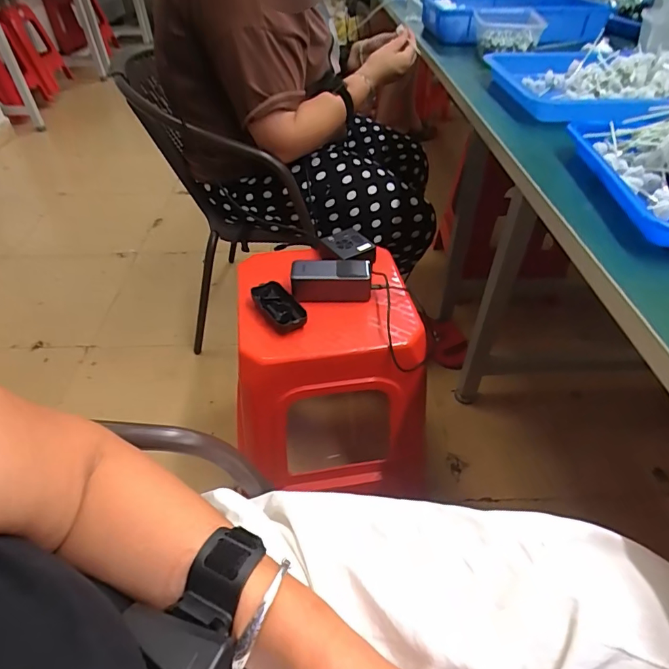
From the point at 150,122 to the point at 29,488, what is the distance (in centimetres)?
86.3

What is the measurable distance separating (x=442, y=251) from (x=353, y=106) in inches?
34.98

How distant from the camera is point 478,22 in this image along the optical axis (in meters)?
0.892

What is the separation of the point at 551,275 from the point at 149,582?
1.445 meters

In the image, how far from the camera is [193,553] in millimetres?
268

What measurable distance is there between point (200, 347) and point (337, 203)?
2.071 ft

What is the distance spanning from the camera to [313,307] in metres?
0.737

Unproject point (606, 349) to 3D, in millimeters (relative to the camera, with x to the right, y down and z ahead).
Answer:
(748, 40, 1221)

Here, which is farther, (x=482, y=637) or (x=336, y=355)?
(x=336, y=355)

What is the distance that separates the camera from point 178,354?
4.474 ft

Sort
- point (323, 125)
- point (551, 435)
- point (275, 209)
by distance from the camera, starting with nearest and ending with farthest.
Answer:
point (323, 125), point (275, 209), point (551, 435)

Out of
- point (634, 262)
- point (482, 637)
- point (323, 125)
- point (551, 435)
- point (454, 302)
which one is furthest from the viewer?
point (454, 302)

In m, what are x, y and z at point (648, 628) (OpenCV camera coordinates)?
(0.187, 0.174, 0.263)

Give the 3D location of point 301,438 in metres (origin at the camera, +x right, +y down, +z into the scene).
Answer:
(-0.086, 0.272, 1.158)

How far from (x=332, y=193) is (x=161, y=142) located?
1.266ft

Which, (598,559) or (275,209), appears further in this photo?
(275,209)

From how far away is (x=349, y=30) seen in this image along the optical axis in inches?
88.71

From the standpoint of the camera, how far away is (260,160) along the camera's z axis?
91.4 centimetres

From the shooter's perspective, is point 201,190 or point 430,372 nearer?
point 201,190

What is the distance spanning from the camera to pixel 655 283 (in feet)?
1.123

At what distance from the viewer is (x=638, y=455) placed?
1053mm

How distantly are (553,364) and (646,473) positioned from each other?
32.4cm

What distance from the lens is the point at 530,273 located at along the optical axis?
146.8 centimetres
